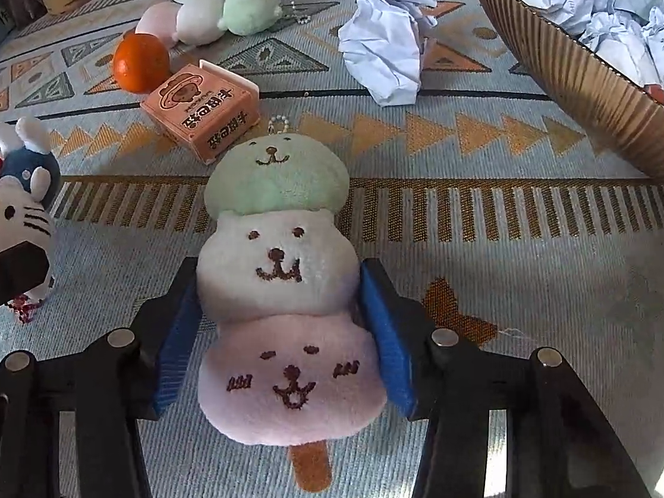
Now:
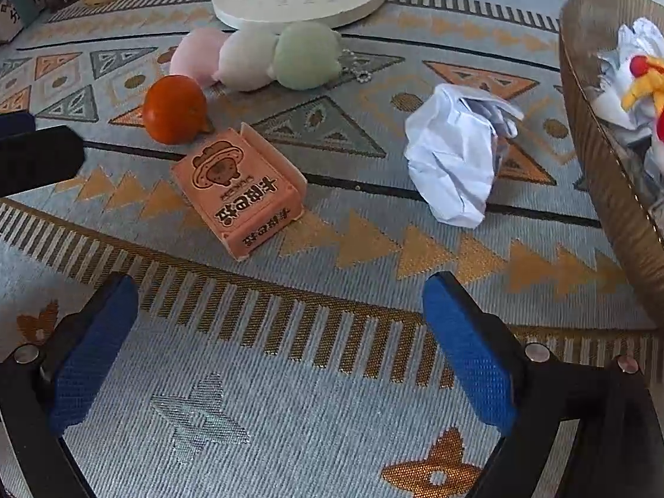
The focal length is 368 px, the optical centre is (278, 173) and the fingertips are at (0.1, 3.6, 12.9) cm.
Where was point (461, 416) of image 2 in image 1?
[441, 267]
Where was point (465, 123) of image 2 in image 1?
[386, 18]
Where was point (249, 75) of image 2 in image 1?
[204, 29]
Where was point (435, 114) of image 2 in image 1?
[358, 13]
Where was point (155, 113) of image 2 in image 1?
[124, 63]
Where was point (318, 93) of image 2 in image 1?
[265, 36]
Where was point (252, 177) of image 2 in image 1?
[212, 91]
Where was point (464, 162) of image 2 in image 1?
[389, 43]
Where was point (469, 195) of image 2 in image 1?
[401, 72]
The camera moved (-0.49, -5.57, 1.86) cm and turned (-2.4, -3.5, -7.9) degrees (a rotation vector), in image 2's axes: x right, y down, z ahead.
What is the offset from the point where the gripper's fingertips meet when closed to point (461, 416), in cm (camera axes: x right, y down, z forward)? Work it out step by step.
In image 1: (441, 267)
Lens distortion: too large to triangulate
Estimated depth: about 10.7 cm
Right of the camera: about 7.2 cm
Down from the camera: about 9.5 cm
Offset = (right, down, depth) - fingertips = (7.2, 9.5, 10.7) - (0.1, 3.6, 12.9) = (7.1, 5.9, -2.2) cm
Between the fingers? no
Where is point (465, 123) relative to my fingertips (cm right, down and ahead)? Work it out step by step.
In image 1: (386, 18)
Lens distortion: too large to triangulate
Estimated depth: about 13.9 cm
Right of the camera: about 7.9 cm
Down from the camera: about -2.1 cm
Offset = (right, down, depth) - fingertips = (7.9, -2.1, 13.9) - (0.1, 3.6, 12.9) = (7.8, -5.7, 1.0) cm
Between the fingers? no
